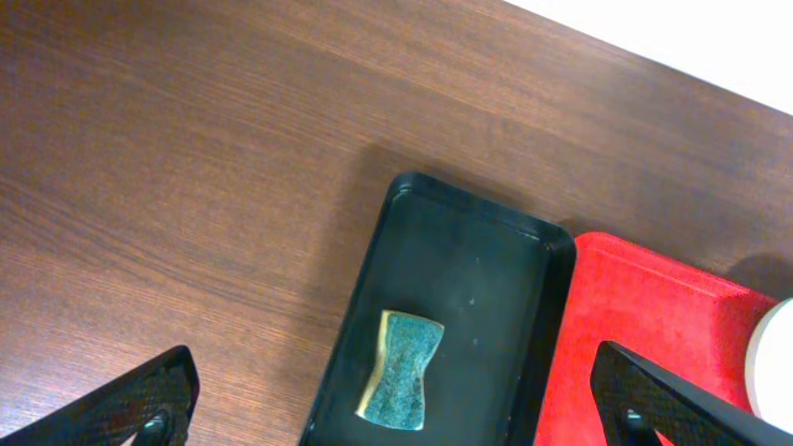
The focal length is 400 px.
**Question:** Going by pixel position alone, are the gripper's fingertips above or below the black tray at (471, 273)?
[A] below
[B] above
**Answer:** [A] below

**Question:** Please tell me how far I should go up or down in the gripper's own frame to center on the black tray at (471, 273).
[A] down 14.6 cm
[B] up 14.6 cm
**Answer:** [A] down 14.6 cm

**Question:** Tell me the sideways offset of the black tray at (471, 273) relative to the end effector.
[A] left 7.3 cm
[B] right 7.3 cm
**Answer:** [B] right 7.3 cm

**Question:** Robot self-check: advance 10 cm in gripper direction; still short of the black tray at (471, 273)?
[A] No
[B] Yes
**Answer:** [B] Yes

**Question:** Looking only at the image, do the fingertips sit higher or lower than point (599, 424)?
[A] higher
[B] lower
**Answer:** [A] higher

